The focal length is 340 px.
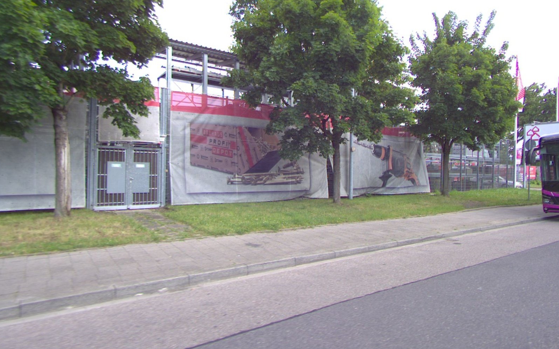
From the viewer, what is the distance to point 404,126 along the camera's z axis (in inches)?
731

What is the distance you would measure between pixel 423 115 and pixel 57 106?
15451 millimetres

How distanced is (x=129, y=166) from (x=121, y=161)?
0.29 m

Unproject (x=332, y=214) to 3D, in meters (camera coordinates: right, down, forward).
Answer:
(1.57, 1.15, 10.38)

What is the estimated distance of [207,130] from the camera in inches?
510

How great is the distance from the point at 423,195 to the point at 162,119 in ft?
41.8

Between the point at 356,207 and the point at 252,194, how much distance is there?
416cm

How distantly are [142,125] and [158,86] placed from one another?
1528 millimetres

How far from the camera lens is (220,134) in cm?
1322

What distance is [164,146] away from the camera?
481 inches

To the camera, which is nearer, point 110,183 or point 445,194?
point 110,183

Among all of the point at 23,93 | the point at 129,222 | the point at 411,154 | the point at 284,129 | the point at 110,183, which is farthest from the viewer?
the point at 411,154

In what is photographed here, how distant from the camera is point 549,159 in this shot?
14418 mm

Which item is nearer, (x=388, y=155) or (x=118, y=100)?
(x=118, y=100)

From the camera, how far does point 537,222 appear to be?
1109 centimetres

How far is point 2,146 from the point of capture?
354 inches

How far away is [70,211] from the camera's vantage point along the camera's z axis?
350 inches

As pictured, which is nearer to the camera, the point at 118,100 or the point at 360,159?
the point at 118,100

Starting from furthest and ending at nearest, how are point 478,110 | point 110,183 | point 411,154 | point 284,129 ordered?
point 411,154 > point 478,110 > point 284,129 > point 110,183

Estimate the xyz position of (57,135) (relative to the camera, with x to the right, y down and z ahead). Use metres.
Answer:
(-5.56, -0.95, 8.38)

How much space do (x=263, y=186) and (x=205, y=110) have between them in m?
3.72

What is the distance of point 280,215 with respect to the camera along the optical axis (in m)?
9.91

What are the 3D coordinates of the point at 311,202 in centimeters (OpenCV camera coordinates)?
(121, 101, 1319)
